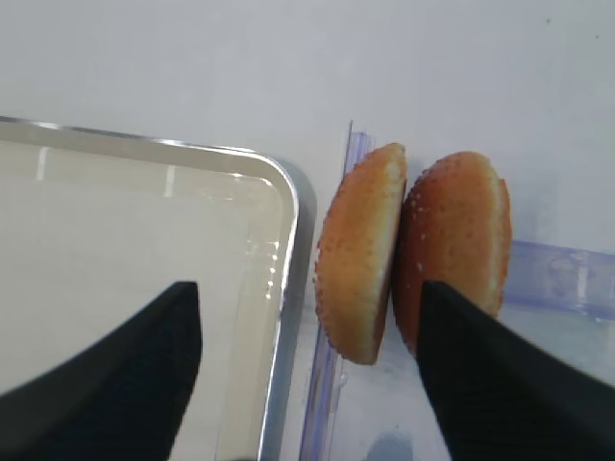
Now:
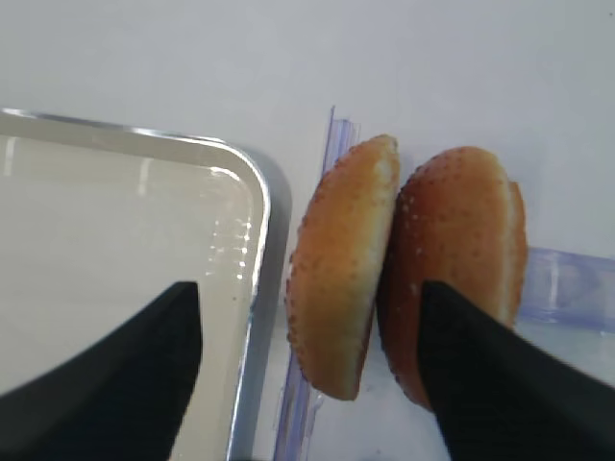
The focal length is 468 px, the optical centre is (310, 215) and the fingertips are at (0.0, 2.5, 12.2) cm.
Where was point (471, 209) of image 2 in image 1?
[465, 201]
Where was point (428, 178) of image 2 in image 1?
[431, 177]
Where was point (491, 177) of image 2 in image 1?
[482, 175]
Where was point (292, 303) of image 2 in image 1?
[319, 279]
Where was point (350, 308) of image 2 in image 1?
[367, 279]
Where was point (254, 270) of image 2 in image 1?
[284, 263]
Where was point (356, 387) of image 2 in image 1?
[375, 353]
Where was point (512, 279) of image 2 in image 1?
[500, 255]
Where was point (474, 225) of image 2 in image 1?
[467, 213]
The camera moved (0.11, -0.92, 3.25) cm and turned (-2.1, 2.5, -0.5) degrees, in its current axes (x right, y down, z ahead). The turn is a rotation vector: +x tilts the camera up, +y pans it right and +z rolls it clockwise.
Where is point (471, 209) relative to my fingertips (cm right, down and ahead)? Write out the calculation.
Match in image 1: (465, 201)
Lens distortion: small
Without the rotation = (465, 201) rotated by (2.1, -2.5, 0.5) degrees = (443, 185)
Parallax in x = 443 - 471 = -28 px
Pixels from centre = 443 - 310 = 133 px
Depth = (focal length * move right - pixels from centre * move ahead) / parallax = (468 * 0.11 - 133 * 3.25) / (-28) = (51.48 - 432.25) / (-28) = -380.77 / (-28) = 13.6 cm
Right of the camera = (x - centre x) * depth / focal length = (471 - 310) * 13.6 / 468 = 4.7 cm
Down from the camera = (y - centre y) * depth / focal length = (209 - 215) * 13.6 / 468 = -0.2 cm
Offset = (right, down, depth) - fingertips = (4.7, -0.2, 13.6) - (0.0, 2.5, 12.2) = (4.7, -2.7, 1.4) cm
Would the fingertips close on that exact spot? no
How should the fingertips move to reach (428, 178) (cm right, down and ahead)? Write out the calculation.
Match in image 1: (431, 177)
Lens distortion: small
Without the rotation = (431, 177) rotated by (2.1, -2.5, 0.5) degrees = (410, 161)
Parallax in x = 410 - 428 = -18 px
Pixels from centre = 410 - 310 = 100 px
Depth = (focal length * move right - pixels from centre * move ahead) / parallax = (468 * 0.11 - 100 * 3.25) / (-18) = (51.48 - 325) / (-18) = -273.52 / (-18) = 15.2 cm
Right of the camera = (x - centre x) * depth / focal length = (428 - 310) * 15.2 / 468 = 3.8 cm
Down from the camera = (y - centre y) * depth / focal length = (178 - 215) * 15.2 / 468 = -1.2 cm
Offset = (right, down, depth) - fingertips = (3.8, -1.2, 15.2) - (0.0, 2.5, 12.2) = (3.8, -3.7, 3.0) cm
Would the fingertips close on that exact spot? no
